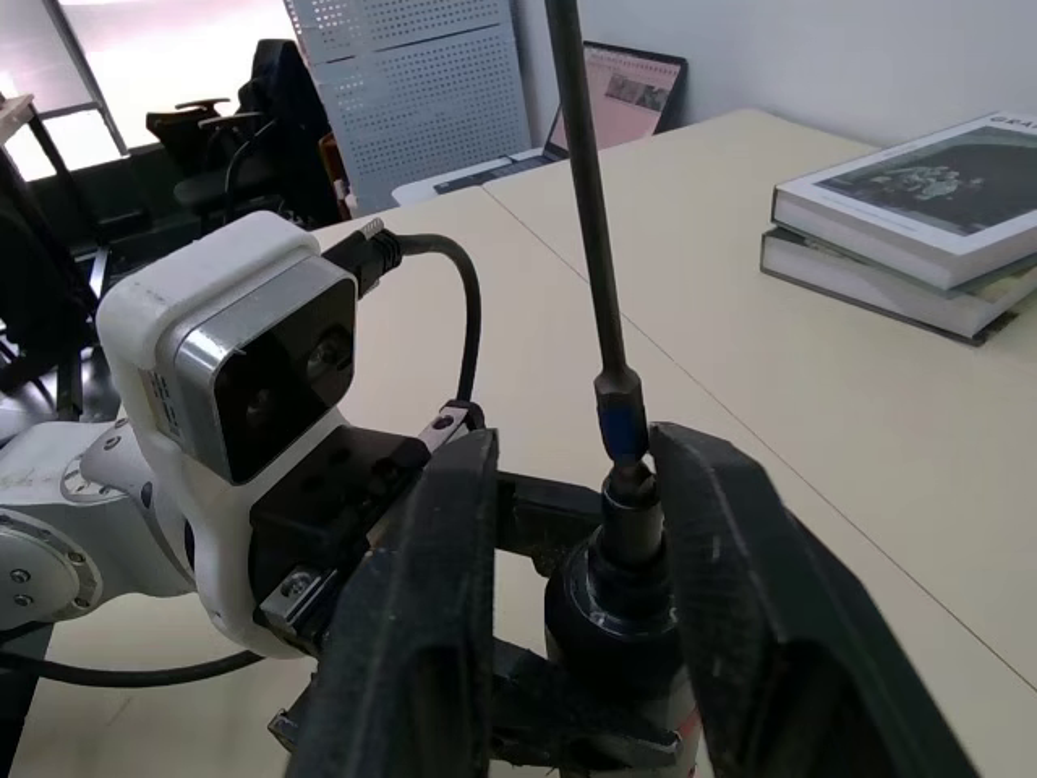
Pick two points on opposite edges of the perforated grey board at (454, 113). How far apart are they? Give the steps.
Actual size ≈ 42.0 cm
Edge pixels: (338, 140), (523, 98)
Apparent size = sqrt((523 - 338)^2 + (140 - 98)^2) = 190 px
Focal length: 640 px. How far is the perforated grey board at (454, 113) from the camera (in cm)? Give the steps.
Depth = focal length * actual size / apparent size = 640 * 42.0 / 190 = 141.5 cm
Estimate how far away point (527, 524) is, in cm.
15.8
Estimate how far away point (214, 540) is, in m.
0.156
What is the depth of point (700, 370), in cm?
41.5
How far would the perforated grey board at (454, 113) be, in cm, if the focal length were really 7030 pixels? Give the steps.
Depth = focal length * actual size / apparent size = 7030 * 42.0 / 190 = 1554.0 cm
